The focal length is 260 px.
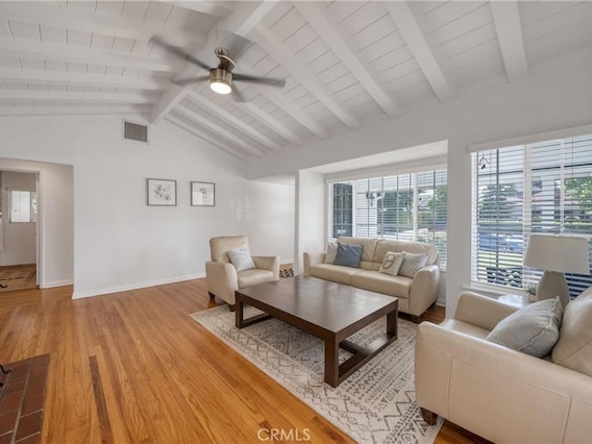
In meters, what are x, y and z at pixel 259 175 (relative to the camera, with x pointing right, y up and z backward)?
(-0.83, 1.04, -5.74)

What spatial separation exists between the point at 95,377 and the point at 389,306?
2583 mm

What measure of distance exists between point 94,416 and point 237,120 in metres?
4.03

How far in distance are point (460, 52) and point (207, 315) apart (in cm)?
398

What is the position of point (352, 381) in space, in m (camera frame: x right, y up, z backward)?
(0.44, -1.24, -2.00)

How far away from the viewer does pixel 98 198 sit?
166 inches

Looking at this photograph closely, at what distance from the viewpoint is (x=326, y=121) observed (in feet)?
13.2

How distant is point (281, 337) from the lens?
2699 mm

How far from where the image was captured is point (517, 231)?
8.85 ft

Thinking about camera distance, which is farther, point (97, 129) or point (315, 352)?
point (97, 129)

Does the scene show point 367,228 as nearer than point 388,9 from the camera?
No

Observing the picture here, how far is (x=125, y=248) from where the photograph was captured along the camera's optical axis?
14.7 ft

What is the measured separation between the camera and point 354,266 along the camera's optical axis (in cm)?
418

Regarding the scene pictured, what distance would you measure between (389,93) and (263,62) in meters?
1.55

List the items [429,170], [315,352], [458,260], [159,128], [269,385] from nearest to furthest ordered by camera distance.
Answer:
1. [269,385]
2. [315,352]
3. [458,260]
4. [429,170]
5. [159,128]

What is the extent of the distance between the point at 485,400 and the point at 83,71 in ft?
15.2

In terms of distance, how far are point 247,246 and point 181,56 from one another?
9.39 feet

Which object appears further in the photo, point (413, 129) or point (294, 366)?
point (413, 129)

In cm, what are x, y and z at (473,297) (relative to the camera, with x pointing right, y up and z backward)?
(145, -62, -210)

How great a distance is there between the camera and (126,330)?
2.86 metres

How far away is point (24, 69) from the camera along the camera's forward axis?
270cm

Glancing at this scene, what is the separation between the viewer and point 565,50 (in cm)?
224

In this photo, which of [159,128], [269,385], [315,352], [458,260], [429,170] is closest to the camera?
[269,385]
